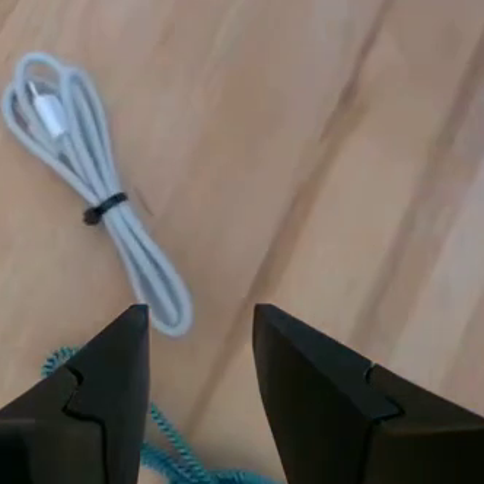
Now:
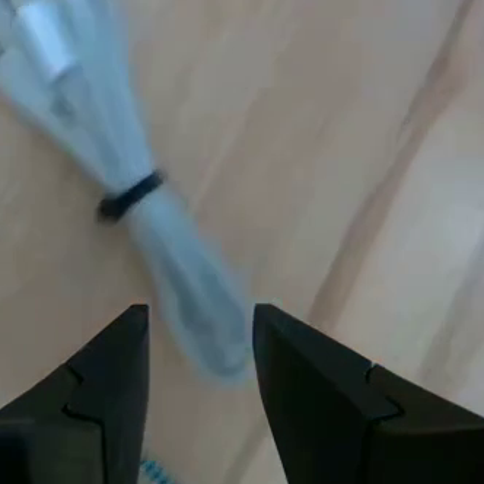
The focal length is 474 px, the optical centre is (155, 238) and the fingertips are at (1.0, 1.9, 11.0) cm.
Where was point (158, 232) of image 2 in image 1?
[121, 233]
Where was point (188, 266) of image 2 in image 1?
[141, 256]
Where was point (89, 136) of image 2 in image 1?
[77, 173]
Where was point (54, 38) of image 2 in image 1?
[53, 118]
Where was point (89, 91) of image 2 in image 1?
[75, 147]
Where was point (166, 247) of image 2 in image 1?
[127, 243]
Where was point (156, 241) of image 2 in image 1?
[121, 239]
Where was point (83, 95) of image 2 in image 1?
[72, 150]
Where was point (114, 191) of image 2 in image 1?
[93, 206]
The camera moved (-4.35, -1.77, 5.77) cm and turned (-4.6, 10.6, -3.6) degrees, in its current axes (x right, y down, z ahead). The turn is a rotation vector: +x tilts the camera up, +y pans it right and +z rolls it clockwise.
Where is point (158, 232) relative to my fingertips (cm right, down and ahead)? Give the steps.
Same point in image 1: (121, 233)
Lens distortion: small
Corrected for the turn = (121, 233) rotated by (4.6, -10.6, 3.6) degrees = (32, 189)
Disparity in x = 32 - 158 = -126 px
Pixels from centre = 32 - 155 = -123 px
Depth = (focal length * move right - pixels from centre * move ahead) / disparity = (474 * (-4.35) - (-123) * 5.77) / (-126) = (-2061.9 - (-709.71)) / (-126) = -1352.19 / (-126) = 10.7 cm
Right of the camera = (x - centre x) * depth / focal length = (158 - 155) * 10.7 / 474 = 0.1 cm
Down from the camera = (y - centre y) * depth / focal length = (232 - 238) * 10.7 / 474 = -0.1 cm
From the fingertips = (right, down, depth) - fingertips = (0.1, -0.1, 10.7) - (1.0, 1.9, 11.0) = (-0.9, -2.0, -0.3) cm
Between the fingers? no
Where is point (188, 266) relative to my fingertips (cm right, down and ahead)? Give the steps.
Same point in image 1: (141, 256)
Lens distortion: small
Corrected for the turn = (141, 256) rotated by (4.6, -10.6, 3.6) degrees = (52, 214)
Disparity in x = 52 - 188 = -136 px
Pixels from centre = 52 - 155 = -103 px
Depth = (focal length * move right - pixels from centre * move ahead) / disparity = (474 * (-4.35) - (-103) * 5.77) / (-136) = (-2061.9 - (-594.31)) / (-136) = -1467.59 / (-136) = 10.8 cm
Right of the camera = (x - centre x) * depth / focal length = (188 - 155) * 10.8 / 474 = 0.8 cm
Down from the camera = (y - centre y) * depth / focal length = (266 - 238) * 10.8 / 474 = 0.6 cm
From the fingertips = (right, down, depth) - fingertips = (0.8, 0.6, 10.8) - (1.0, 1.9, 11.0) = (-0.2, -1.3, -0.2) cm
Between the fingers? maybe
